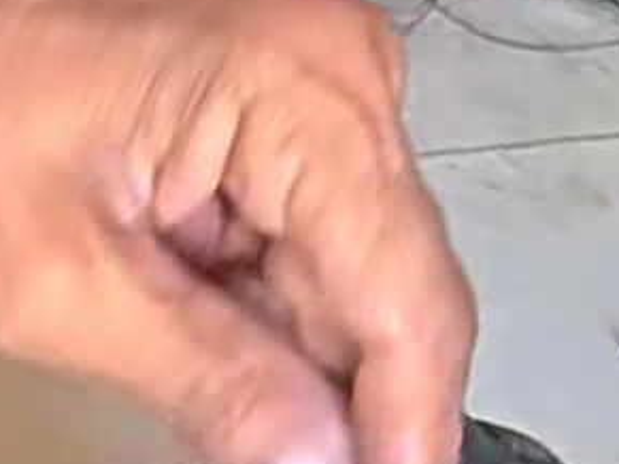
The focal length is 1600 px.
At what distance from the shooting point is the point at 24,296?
8.43 inches

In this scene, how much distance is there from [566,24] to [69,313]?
3.290ft

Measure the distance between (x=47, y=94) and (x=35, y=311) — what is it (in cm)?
2.9

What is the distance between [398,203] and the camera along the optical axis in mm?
211

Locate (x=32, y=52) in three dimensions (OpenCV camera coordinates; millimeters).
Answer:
(-36, -23, 211)

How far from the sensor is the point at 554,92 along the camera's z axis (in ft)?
3.701

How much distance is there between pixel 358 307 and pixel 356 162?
20 mm

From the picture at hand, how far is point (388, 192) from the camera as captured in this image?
0.210 meters

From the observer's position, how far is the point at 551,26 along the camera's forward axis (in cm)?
117.9

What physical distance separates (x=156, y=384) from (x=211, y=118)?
39 mm

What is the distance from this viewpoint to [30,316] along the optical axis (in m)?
0.215

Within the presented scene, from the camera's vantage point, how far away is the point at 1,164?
21.2 centimetres

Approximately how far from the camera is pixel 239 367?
8.83 inches

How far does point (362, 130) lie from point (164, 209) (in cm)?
3.5

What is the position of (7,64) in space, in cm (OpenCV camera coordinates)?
(-3.9, -2.2, 21.1)

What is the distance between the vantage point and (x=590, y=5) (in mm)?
1188

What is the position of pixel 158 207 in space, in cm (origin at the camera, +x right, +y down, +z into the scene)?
(-2.1, -0.3, 22.5)
